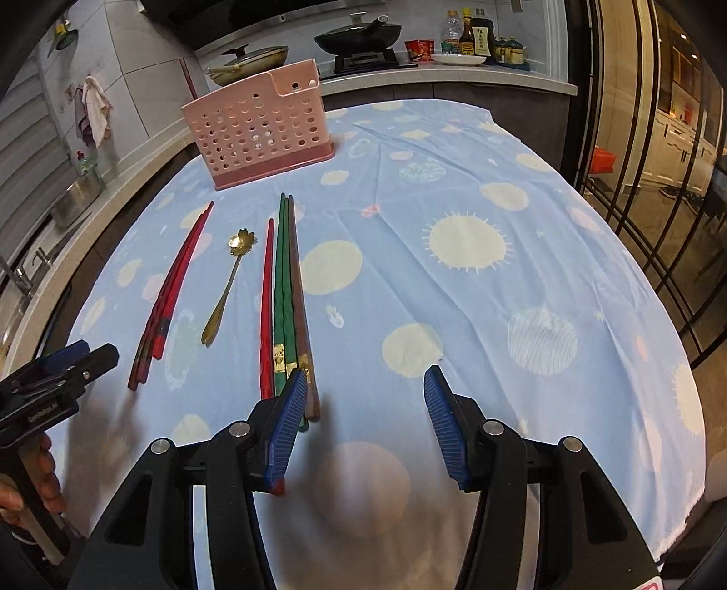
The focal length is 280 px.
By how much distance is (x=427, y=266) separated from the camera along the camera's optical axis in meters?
0.193

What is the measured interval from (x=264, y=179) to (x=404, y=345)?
1.009 ft

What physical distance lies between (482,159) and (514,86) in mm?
652

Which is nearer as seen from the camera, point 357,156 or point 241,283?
point 241,283

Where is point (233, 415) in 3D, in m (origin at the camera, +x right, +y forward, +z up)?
(-0.078, 0.145, -0.065)

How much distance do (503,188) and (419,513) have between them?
0.919 feet

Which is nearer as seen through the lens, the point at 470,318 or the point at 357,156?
the point at 470,318

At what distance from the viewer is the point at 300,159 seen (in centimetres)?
33.5

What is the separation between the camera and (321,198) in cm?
27.2

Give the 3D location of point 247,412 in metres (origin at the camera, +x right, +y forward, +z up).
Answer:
(-0.068, 0.145, -0.062)

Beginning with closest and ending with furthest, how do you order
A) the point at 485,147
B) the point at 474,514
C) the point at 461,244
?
the point at 474,514 → the point at 461,244 → the point at 485,147

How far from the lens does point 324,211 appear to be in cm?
25.6

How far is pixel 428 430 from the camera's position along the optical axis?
12.6cm

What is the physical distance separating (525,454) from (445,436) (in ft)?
0.108

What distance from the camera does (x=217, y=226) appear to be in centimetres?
28.1

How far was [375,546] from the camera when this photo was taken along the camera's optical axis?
93 millimetres

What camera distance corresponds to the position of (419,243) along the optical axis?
208mm

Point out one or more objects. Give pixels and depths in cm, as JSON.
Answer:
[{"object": "blue tablecloth", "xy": [454, 190], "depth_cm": 24.7}, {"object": "gold flower-bowled spoon", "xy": [217, 316], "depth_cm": 19.4}]
